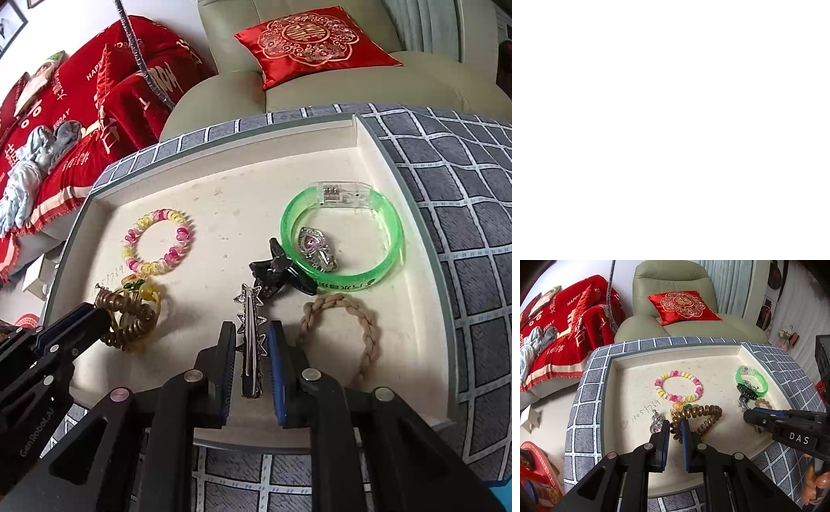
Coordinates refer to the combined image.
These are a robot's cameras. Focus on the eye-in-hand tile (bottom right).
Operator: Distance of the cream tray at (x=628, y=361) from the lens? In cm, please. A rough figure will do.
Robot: 20 cm.
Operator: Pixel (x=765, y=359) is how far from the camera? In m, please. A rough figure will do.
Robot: I'd estimate 0.27 m.
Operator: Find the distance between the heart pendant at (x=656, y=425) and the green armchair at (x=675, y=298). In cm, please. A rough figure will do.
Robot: Around 83 cm, point to point.
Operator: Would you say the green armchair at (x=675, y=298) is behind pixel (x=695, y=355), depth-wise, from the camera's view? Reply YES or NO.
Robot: YES
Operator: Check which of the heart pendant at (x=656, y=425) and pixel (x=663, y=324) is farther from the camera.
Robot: Pixel (x=663, y=324) is the farther one.
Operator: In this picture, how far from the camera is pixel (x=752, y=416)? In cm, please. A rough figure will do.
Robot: It's roughly 13 cm from the lens.
